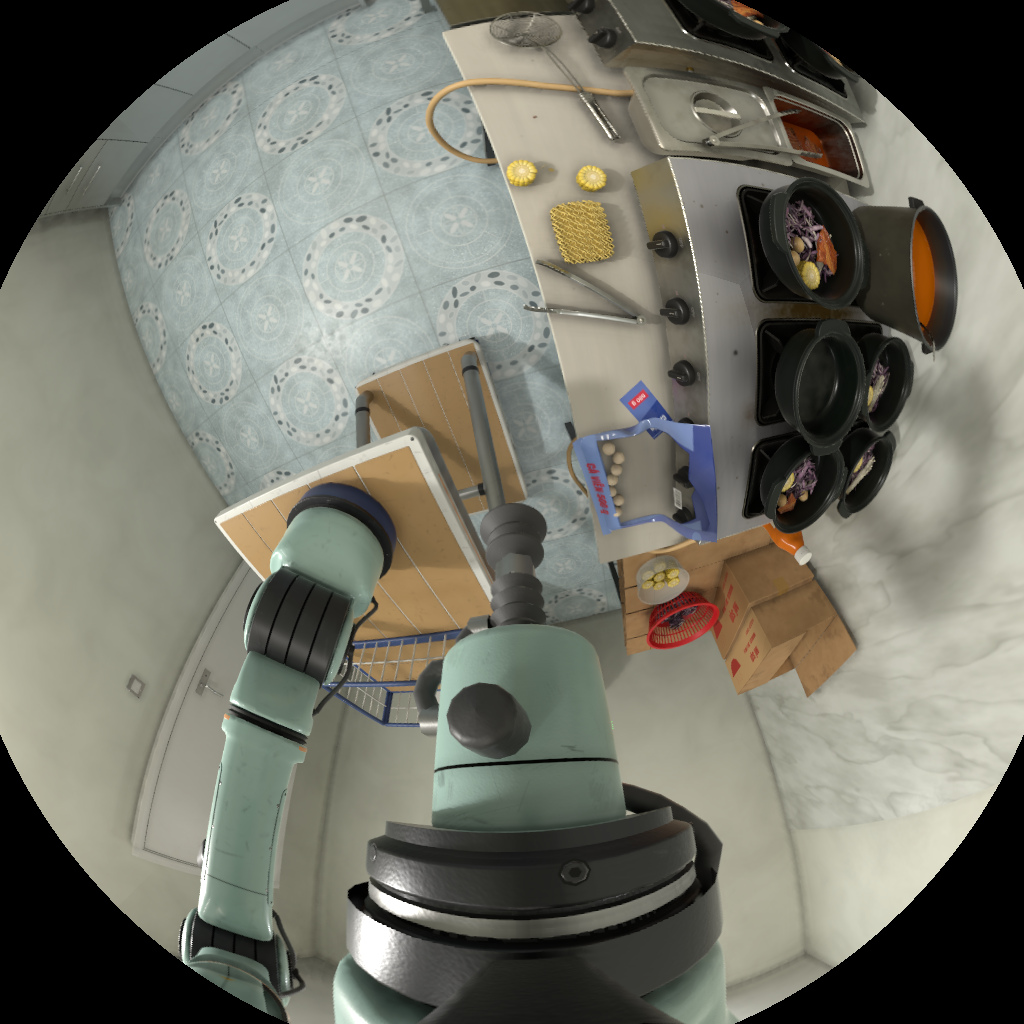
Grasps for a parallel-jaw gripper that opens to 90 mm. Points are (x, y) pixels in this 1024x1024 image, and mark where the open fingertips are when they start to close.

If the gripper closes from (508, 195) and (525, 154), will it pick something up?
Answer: Yes

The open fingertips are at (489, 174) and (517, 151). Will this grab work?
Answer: No

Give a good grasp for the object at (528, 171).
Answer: [[500, 172], [541, 178]]

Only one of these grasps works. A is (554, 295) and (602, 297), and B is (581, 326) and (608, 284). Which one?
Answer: B

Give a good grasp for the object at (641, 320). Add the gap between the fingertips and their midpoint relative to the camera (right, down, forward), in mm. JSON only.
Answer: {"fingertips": [[588, 323], [602, 284]], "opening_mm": 72, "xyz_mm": [133, -331, 454]}

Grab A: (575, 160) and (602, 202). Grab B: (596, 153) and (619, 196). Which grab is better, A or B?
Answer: A

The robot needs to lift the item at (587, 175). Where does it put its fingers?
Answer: [[573, 170], [605, 191]]

